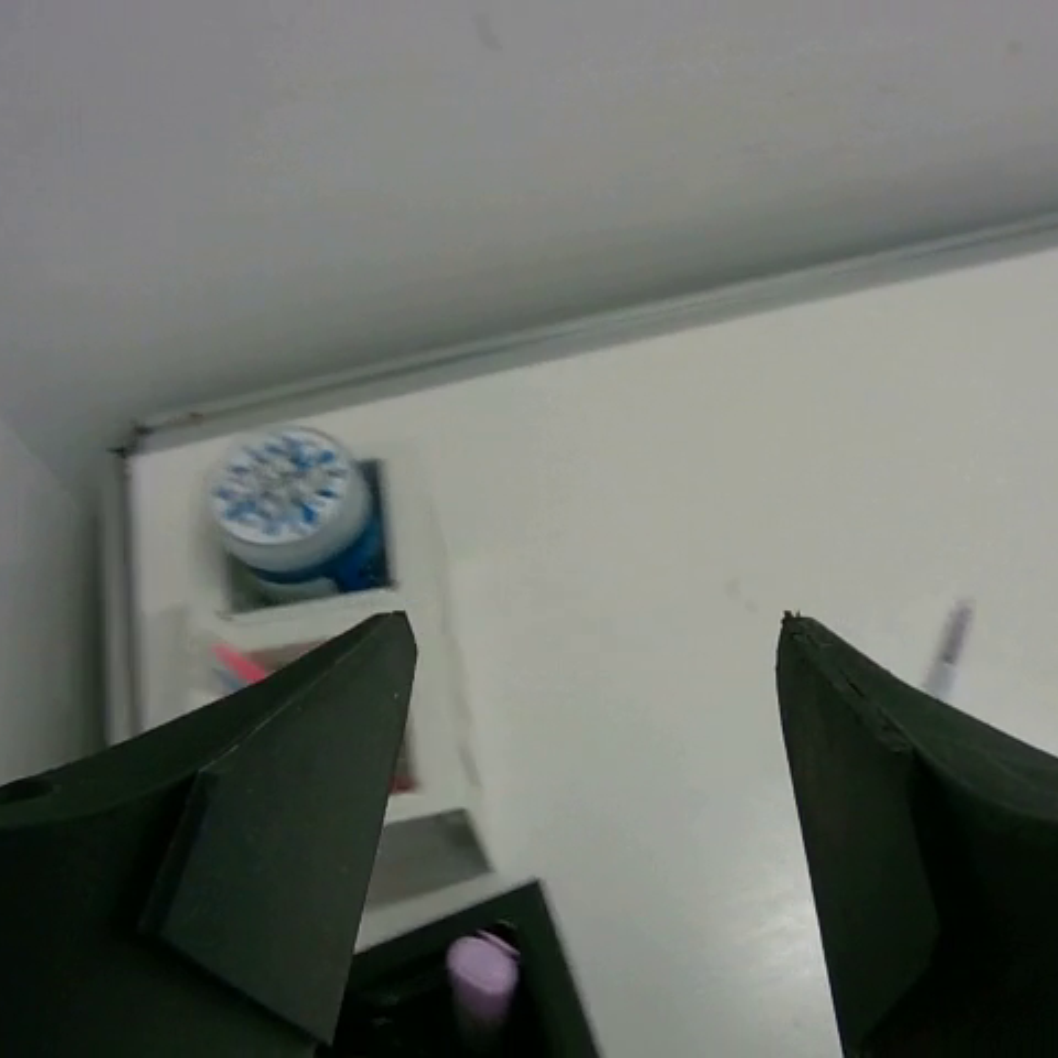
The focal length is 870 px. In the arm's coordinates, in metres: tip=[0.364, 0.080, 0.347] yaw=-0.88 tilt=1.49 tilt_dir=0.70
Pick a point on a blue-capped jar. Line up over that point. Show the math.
Blue-capped jar: at (296, 512)
Going straight down, the gripper lands at: (634, 963)
Gap right in the image ≈ -0.136 m
Gap up in the image ≈ 0.146 m
Image right, in the arm's axes = (cos(yaw), sin(yaw)) = (cos(-0.88), sin(-0.88)) = (0.637, -0.771)
Image up, in the arm's axes = (-sin(yaw), cos(yaw)) = (0.771, 0.637)
Move = gap right · image right + gap up · image up = -0.136 · (0.637, -0.771) + 0.146 · (0.771, 0.637) = (0.026, 0.198) m
Goal = tip + move = (0.364, 0.080) + (0.026, 0.198) = (0.390, 0.278) m
Distance to move = √(0.026² + 0.198²) = 0.200 m
Lined up already (within 0.02 m)? 0.200 ≥ 0.02, so no
